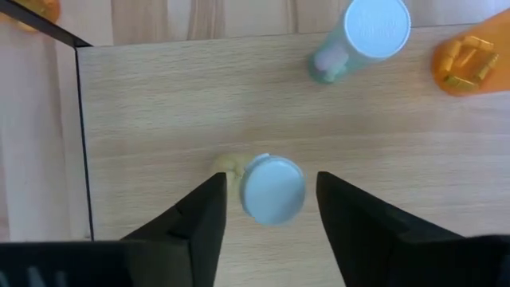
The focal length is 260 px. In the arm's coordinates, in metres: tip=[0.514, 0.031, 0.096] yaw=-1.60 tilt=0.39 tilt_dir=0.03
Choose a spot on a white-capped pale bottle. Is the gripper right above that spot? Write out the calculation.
White-capped pale bottle: at (272, 190)
Spot straight below the gripper: (278, 185)
Error right in the picture ≈ -0.003 m
Error up in the picture ≈ -0.001 m
Picture right, in the arm's axes = (cos(yaw), sin(yaw)) = (cos(-1.60), sin(-1.60)) = (-0.029, -1.000)
Picture up, in the arm's axes = (-sin(yaw), cos(yaw)) = (1.000, -0.029)
Move = error right * picture right + error up * picture up = -0.003 * (-0.029, -1.000) + (-0.001) * (1.000, -0.029) = (-0.001, 0.003) m
Target = tip + move = (0.514, 0.031) + (-0.001, 0.003) = (0.513, 0.034) m
Length of the move = sqrt((-0.001)^2 + 0.003^2) = 0.003 m
Lined up (within 0.02 m)? 0.003 < 0.02, so yes
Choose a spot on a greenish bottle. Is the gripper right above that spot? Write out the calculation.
Greenish bottle: at (362, 36)
Spot straight below the gripper: (278, 185)
Error right in the picture ≈ 0.031 m
Error up in the picture ≈ 0.059 m
Picture right, in the arm's axes = (cos(yaw), sin(yaw)) = (cos(-1.60), sin(-1.60)) = (-0.029, -1.000)
Picture up, in the arm's axes = (-sin(yaw), cos(yaw)) = (1.000, -0.029)
Move = error right * picture right + error up * picture up = 0.031 * (-0.029, -1.000) + 0.059 * (1.000, -0.029) = (0.058, -0.033) m
Target = tip + move = (0.514, 0.031) + (0.058, -0.033) = (0.572, -0.002) m
Length of the move = sqrt(0.058^2 + (-0.033)^2) = 0.067 m
Lined up (within 0.02 m)? 0.067 >= 0.02, so no
